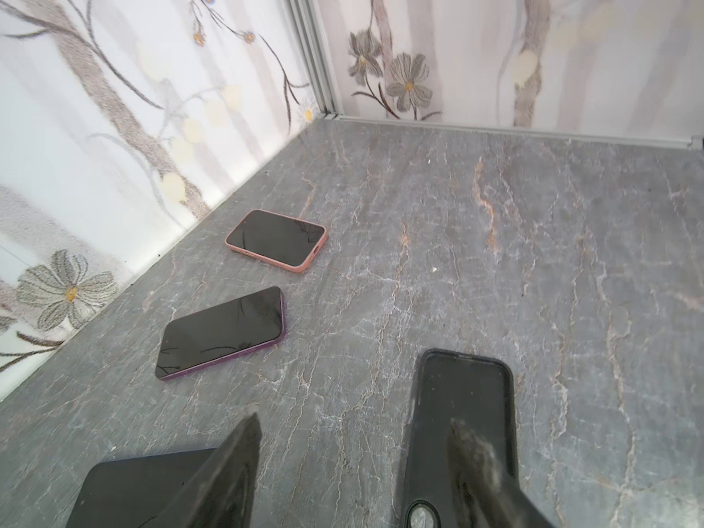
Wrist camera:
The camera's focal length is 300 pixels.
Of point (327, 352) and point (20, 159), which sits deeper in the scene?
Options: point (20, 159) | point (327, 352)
point (20, 159)
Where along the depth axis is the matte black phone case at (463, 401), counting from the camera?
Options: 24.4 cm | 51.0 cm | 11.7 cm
24.4 cm
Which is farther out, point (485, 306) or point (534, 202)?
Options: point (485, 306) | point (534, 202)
point (534, 202)
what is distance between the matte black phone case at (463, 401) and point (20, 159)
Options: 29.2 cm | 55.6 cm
55.6 cm
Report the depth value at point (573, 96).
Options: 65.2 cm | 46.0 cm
46.0 cm
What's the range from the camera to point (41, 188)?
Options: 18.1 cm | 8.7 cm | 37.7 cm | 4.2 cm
37.7 cm
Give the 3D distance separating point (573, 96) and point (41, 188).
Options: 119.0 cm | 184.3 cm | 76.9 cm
76.9 cm
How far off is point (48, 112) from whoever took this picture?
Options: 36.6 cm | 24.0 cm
36.6 cm
